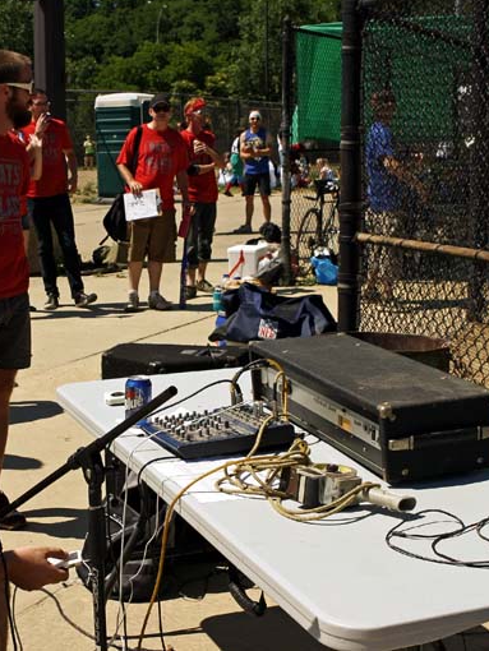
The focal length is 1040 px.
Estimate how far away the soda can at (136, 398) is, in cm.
347.9
